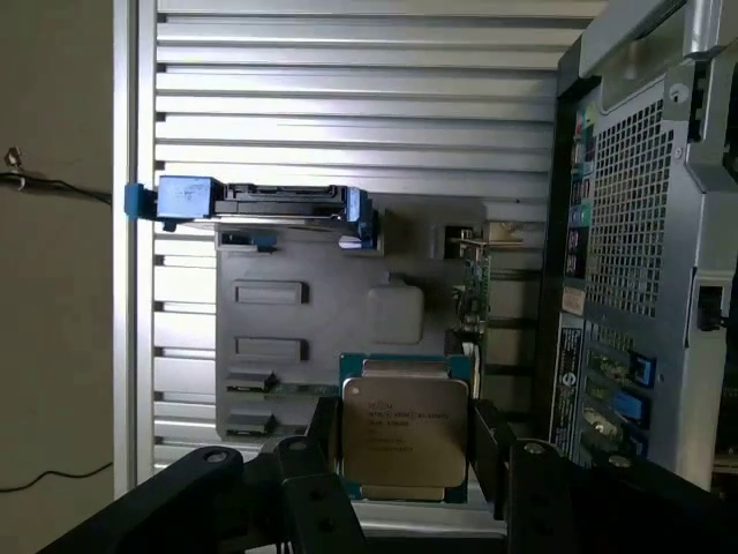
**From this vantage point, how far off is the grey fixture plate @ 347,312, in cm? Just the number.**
36.3

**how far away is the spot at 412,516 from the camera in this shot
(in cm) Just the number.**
37.7

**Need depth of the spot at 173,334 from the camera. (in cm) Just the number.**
38.0

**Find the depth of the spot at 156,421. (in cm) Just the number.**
38.7

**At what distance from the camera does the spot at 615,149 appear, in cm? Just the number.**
26.9

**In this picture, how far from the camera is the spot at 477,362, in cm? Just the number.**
28.8

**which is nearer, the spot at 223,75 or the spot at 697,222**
spot at 697,222

